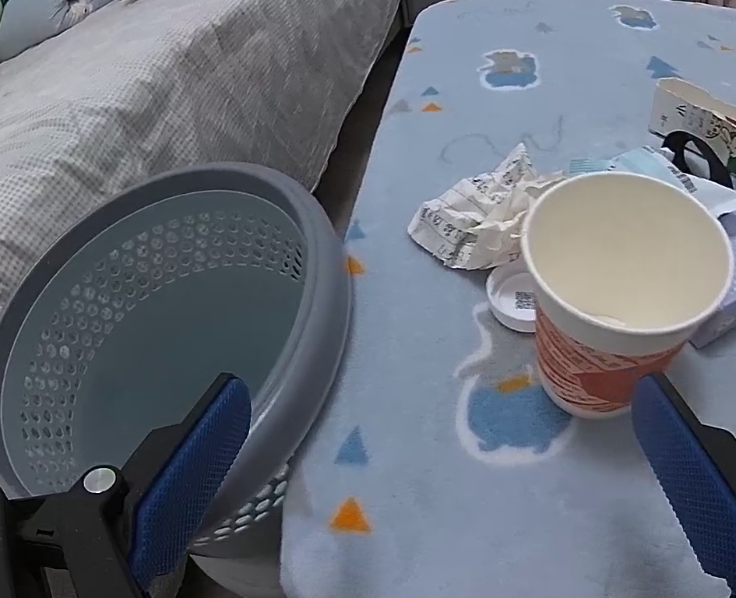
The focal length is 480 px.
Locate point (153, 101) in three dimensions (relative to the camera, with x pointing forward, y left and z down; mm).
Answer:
(465, 248, -210)

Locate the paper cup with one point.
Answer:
(618, 287)

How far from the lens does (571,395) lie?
0.549 feet

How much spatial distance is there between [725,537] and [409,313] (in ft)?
0.601

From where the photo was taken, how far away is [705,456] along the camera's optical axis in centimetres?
7.0

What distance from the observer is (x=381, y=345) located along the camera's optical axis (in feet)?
0.738

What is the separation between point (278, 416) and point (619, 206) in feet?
0.501

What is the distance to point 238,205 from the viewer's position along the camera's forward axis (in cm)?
32.2

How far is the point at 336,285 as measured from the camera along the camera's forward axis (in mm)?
227

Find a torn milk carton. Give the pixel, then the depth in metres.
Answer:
(700, 120), 0.242 metres

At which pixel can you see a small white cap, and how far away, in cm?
(509,299), 22.3 cm

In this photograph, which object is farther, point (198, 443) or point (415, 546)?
point (415, 546)

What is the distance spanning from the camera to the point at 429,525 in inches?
6.61

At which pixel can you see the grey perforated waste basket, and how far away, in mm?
(159, 318), 391 mm

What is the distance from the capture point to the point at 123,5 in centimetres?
91.8

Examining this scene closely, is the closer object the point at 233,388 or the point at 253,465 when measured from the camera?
the point at 233,388

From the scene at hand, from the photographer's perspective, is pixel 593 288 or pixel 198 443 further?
pixel 593 288

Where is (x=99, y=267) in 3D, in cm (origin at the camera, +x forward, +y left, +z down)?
(33.9, 21.6, -2.0)

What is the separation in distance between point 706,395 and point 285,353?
18.3 cm

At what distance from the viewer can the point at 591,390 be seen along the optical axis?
0.155m

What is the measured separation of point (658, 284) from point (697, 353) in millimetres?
65
